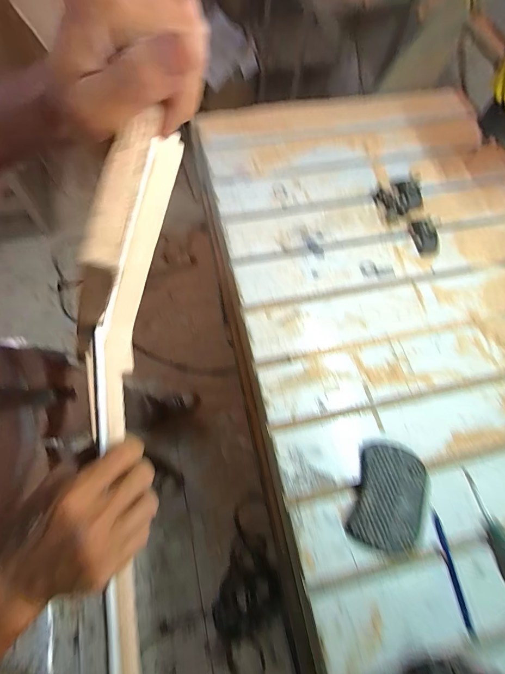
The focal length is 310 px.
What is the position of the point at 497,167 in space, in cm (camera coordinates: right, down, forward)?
(54.3, -37.5, 68.9)

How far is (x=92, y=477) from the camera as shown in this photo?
23.4cm

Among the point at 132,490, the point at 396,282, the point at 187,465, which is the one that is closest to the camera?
the point at 132,490

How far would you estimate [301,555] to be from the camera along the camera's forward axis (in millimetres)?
424

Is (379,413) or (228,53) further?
(228,53)

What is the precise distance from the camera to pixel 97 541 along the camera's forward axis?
0.222 meters

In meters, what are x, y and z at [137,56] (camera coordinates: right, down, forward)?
(-0.054, -0.131, 0.146)

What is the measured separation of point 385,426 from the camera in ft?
1.579

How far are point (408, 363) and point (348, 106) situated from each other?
2.103 ft

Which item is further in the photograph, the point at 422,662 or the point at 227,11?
the point at 227,11

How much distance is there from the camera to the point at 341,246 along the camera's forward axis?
610 millimetres

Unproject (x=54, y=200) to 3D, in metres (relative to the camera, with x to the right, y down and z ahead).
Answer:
(-0.905, -0.626, 1.421)

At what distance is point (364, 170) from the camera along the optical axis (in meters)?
0.672

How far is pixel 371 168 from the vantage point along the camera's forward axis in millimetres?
675

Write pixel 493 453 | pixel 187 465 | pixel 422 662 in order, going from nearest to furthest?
pixel 422 662 → pixel 493 453 → pixel 187 465

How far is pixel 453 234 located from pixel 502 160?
243mm

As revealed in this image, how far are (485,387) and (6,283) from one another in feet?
6.060

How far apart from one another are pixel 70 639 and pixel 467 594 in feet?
4.049

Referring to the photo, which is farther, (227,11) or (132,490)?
(227,11)

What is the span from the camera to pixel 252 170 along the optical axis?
668 millimetres

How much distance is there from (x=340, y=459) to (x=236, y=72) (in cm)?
168.4

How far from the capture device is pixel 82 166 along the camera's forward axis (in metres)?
1.374

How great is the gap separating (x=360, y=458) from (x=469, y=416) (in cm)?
19.8
